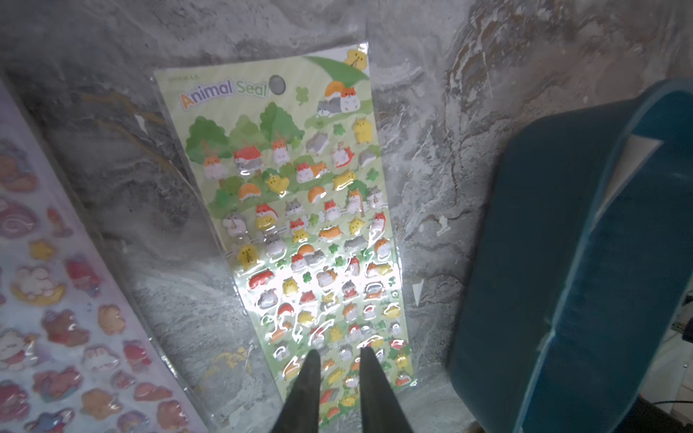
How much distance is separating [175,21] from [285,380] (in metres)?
0.185

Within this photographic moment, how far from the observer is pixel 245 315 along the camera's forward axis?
138 mm

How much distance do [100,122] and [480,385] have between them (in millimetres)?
251

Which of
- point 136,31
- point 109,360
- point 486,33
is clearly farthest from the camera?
point 486,33

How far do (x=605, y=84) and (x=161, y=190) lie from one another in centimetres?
31.8

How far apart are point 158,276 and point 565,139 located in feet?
0.729

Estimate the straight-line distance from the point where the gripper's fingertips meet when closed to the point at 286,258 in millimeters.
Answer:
61

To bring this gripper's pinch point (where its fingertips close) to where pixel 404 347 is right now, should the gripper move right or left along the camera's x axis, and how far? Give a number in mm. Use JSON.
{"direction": "right", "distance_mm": 49}

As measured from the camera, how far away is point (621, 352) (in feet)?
0.607

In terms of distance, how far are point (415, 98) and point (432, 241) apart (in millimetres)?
89

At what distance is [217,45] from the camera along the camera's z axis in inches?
4.12

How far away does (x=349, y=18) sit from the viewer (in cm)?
12.0

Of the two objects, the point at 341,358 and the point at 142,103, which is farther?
the point at 341,358

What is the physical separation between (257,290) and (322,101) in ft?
0.334

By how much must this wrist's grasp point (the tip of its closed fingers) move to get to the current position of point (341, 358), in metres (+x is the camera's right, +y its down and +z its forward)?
(0.001, 0.039, 0.074)

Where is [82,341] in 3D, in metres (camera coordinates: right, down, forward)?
(-0.121, 0.052, 0.114)

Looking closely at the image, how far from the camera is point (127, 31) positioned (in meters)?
0.094

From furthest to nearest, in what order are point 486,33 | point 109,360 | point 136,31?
point 486,33 > point 109,360 > point 136,31

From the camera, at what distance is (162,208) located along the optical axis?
0.112 metres

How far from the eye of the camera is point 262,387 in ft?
0.504

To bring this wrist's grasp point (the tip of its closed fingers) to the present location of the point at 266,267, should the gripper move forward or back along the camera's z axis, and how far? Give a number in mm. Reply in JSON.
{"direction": "forward", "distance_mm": 41}

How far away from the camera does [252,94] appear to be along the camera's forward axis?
0.113 metres

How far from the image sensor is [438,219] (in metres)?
0.169

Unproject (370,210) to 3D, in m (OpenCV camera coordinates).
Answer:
(0.018, -0.006, 0.148)

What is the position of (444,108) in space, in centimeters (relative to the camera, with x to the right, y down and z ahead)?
(6.4, -6.5, 15.0)

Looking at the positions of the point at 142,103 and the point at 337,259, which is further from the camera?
the point at 337,259

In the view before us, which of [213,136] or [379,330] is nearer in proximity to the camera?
[213,136]
